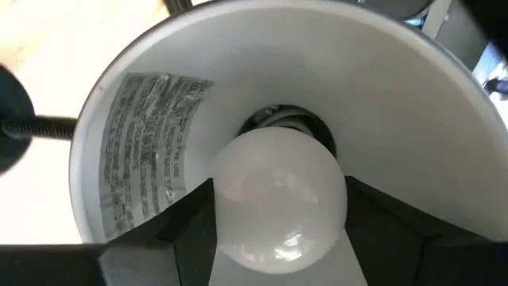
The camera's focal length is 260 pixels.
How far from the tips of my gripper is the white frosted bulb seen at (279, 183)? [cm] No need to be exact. Roughly 2 cm.
